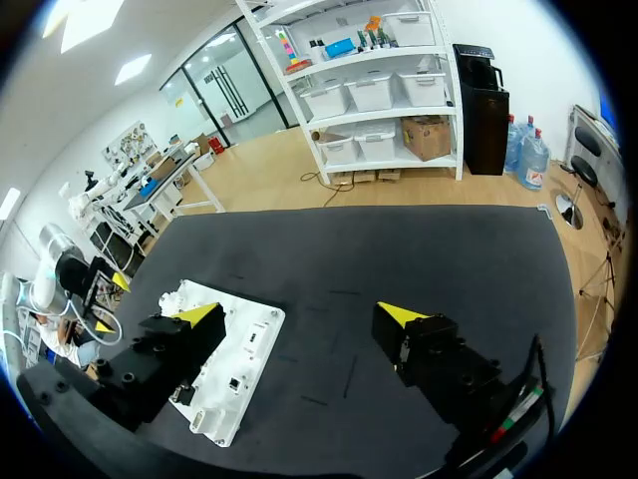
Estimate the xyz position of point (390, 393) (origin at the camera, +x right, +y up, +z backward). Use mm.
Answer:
(93, -181, -175)

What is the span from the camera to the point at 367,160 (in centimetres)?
146.5

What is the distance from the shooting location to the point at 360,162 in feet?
4.936

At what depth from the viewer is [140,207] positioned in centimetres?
136.8

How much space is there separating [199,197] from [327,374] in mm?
2759

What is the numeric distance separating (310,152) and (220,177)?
139.1cm

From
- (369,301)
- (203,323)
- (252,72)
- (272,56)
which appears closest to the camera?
(203,323)

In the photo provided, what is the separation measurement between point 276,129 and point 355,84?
2428 millimetres

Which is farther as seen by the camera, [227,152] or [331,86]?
[227,152]

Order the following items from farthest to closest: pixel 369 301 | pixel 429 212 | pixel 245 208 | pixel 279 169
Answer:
pixel 279 169
pixel 245 208
pixel 429 212
pixel 369 301

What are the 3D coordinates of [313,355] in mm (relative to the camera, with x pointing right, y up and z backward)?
(7, -158, -243)

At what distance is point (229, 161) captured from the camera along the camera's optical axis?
3081 mm

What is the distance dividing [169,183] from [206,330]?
5.905 ft

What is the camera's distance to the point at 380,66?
3.795ft

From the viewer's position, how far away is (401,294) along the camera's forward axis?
254 mm

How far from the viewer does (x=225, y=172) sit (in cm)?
281.1

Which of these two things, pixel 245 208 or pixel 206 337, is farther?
pixel 245 208

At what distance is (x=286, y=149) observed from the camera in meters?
2.544

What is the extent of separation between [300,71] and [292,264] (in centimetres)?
131.6

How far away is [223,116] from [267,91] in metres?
0.987

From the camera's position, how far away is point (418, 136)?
1.133 m

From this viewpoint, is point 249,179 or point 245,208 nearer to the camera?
point 245,208

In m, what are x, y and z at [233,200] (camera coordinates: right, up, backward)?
(-0.789, 0.361, -2.134)
